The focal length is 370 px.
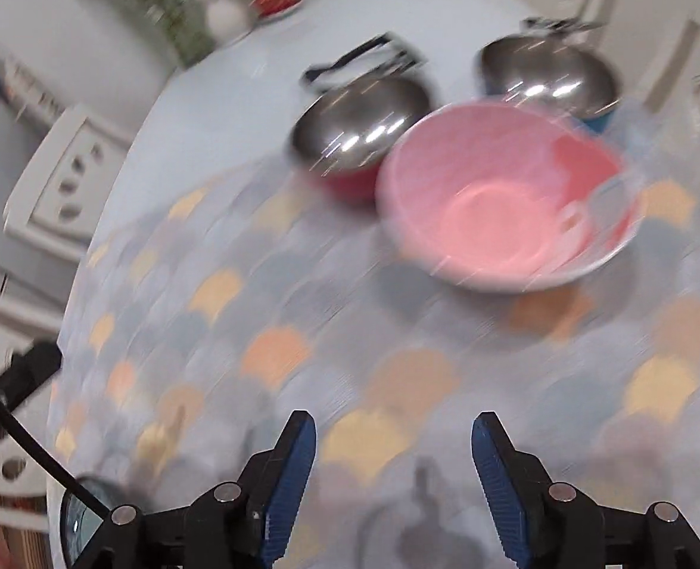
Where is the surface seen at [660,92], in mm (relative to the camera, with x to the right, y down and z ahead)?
(353, -248, 275)

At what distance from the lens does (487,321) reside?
8.66 inches

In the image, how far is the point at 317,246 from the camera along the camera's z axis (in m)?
0.30

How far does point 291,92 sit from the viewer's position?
0.46m

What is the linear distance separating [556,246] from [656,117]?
30.4 centimetres

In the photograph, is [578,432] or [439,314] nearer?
[578,432]

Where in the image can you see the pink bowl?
(510, 202)

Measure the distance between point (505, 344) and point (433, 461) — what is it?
0.275 feet

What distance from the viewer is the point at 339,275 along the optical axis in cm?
27.5

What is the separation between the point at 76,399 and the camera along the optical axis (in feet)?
1.12

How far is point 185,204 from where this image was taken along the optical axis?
400 millimetres

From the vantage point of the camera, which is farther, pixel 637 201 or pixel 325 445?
pixel 325 445

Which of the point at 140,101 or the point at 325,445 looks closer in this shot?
the point at 325,445

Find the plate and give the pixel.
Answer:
[77, 522]

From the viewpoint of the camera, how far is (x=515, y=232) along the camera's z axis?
0.23 m

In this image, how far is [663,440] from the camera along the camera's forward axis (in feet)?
0.47

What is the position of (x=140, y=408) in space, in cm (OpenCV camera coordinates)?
(-20.1, 10.9, 29.3)

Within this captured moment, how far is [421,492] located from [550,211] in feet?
0.67

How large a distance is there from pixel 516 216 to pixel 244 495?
24.0cm
